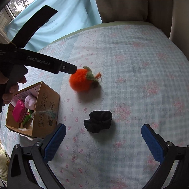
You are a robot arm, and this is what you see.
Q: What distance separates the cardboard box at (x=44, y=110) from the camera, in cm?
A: Approximately 22.3 centimeters.
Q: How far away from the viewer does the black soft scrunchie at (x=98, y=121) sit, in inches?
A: Roughly 7.8 inches.
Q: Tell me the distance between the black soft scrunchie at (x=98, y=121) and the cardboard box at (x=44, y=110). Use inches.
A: Around 6.6 inches.
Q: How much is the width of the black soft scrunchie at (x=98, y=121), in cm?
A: I'd estimate 5.3 centimeters.
